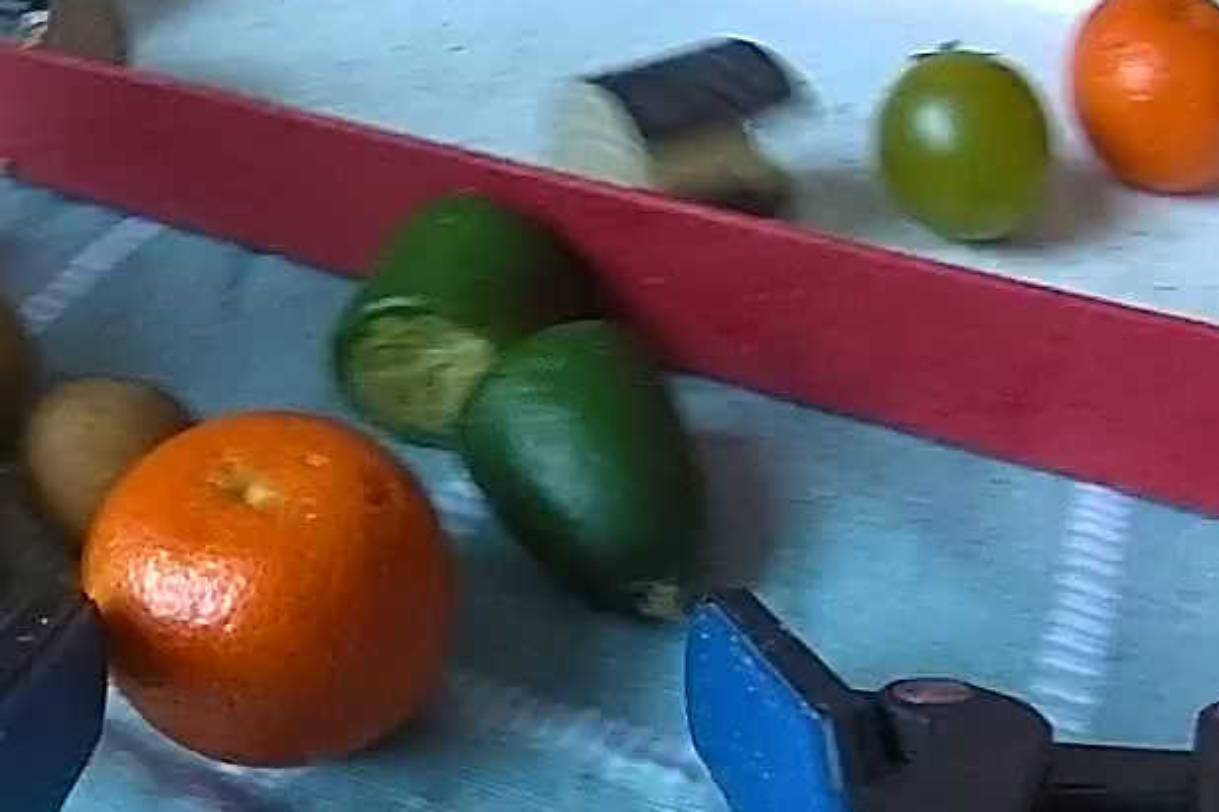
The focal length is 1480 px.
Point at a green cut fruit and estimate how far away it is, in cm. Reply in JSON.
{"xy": [461, 281], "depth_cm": 21.4}
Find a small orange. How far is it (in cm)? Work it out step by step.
Pixel: (263, 568)
Edges: (214, 420), (332, 757)
Size in pixels = √((332 - 214)² + (757 - 420)²) = 357 px
Real size ≈ 4.1 cm
Distance from the camera = focal length × real size / size in pixels = 1480 × 4.1 / 357 = 17.0 cm
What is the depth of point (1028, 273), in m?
0.254
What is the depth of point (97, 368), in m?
0.248
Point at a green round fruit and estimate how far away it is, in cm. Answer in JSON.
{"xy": [955, 139], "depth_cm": 25.0}
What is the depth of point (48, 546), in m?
0.203
